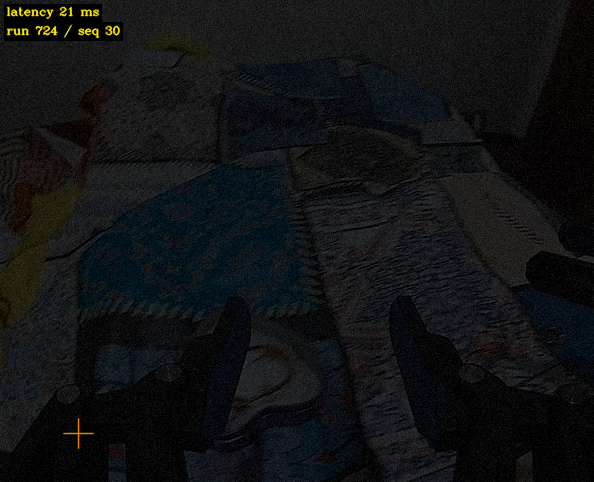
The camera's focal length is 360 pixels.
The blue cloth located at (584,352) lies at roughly 211 millimeters from the camera.
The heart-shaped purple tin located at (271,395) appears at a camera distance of 211 millimeters.
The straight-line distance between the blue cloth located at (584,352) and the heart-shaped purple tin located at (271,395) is 253 millimeters.
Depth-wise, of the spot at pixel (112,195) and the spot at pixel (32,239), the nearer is the spot at pixel (32,239).
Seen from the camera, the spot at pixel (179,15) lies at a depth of 1133 millimeters.
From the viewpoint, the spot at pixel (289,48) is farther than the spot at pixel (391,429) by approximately 1169 millimeters.
